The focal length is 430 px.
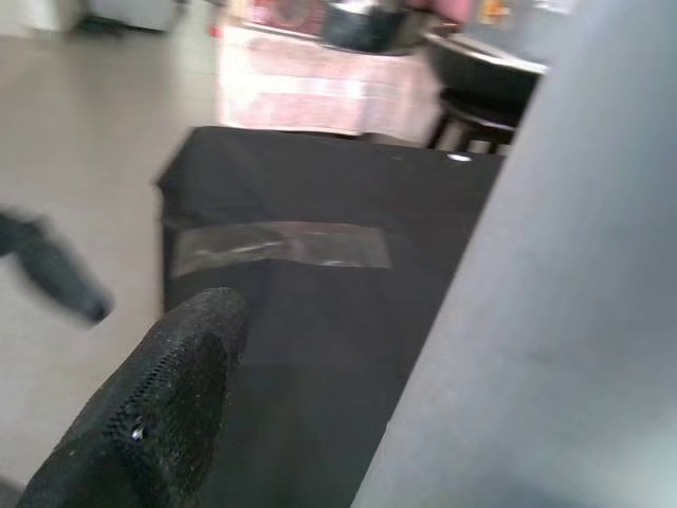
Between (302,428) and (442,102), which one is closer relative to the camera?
(302,428)

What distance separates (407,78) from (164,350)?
3.376ft

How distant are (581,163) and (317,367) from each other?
0.248 metres

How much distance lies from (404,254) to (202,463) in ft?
1.085

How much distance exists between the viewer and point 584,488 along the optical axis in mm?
48

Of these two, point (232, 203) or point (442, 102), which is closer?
point (232, 203)

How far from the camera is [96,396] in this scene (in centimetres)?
7.2

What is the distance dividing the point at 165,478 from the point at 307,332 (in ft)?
0.757

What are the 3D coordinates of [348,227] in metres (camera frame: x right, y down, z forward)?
(0.009, -0.024, 0.408)

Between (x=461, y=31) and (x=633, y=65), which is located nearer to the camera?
(x=633, y=65)

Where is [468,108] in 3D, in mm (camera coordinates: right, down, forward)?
(264, -294, 874)

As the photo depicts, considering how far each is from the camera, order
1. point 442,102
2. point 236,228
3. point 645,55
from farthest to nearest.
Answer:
1. point 442,102
2. point 236,228
3. point 645,55

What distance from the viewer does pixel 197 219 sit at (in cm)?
37.8

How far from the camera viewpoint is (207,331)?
0.080 m

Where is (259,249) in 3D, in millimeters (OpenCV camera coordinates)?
(-66, -3, 356)

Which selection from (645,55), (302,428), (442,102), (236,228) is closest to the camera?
(645,55)

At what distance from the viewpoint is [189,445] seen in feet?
0.218

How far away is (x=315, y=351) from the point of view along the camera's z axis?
0.915 feet

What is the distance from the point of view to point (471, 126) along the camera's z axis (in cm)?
87.6

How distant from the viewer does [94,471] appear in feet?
0.185

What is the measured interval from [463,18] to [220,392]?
100.5 centimetres

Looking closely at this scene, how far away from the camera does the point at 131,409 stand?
6.1 centimetres

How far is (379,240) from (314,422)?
0.658 ft
